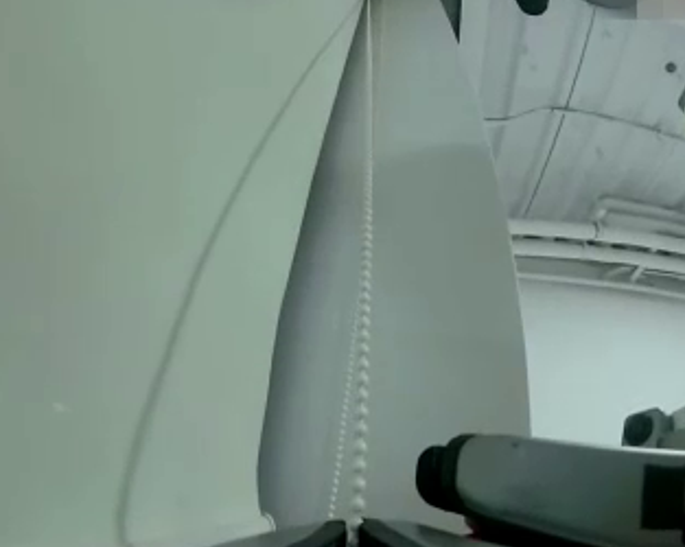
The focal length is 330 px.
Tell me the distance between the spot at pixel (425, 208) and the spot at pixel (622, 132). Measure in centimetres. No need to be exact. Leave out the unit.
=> 193
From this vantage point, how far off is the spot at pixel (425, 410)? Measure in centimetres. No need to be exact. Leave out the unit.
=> 24
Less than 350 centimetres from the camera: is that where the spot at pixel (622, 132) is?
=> yes
